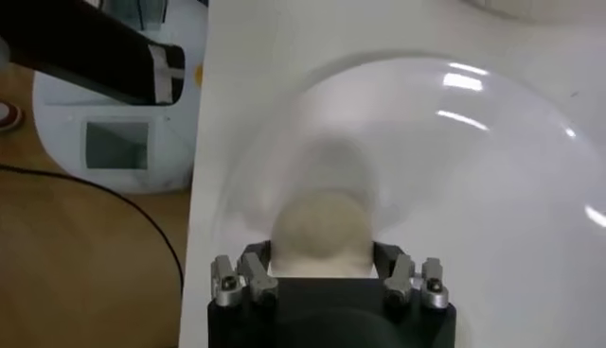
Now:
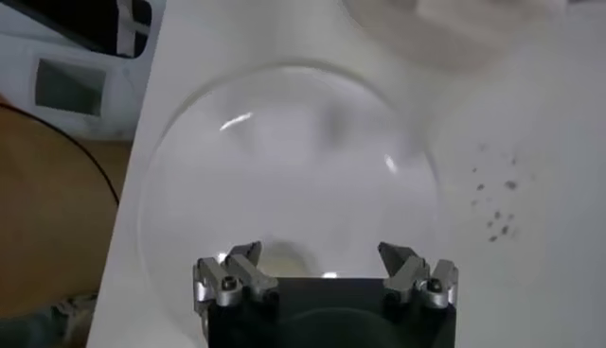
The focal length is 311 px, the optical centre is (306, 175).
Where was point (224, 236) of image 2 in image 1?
hidden
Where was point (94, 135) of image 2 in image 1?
[144, 189]
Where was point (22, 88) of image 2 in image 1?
[74, 155]
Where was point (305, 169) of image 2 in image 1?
[416, 196]
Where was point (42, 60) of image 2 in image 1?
[89, 124]
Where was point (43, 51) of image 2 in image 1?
[89, 114]
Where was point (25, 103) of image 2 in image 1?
[78, 170]
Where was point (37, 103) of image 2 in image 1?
[88, 167]
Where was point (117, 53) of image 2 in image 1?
[157, 102]
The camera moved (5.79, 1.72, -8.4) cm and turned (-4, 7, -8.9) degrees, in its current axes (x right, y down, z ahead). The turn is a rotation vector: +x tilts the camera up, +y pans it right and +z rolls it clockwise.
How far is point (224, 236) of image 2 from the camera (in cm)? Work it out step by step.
Match in image 1: hidden, so can't triangulate
Depth by eye ≈ 33.7 cm
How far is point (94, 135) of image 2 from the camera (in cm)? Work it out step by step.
Match in image 1: (144, 189)
Lens distortion: small
Corrected for the turn = (144, 189) rotated by (4, -7, 8.9) degrees = (93, 137)
Parallax in y = 137 − 135 = 2 px, too small to triangulate
Depth by eye ≈ 86.0 cm
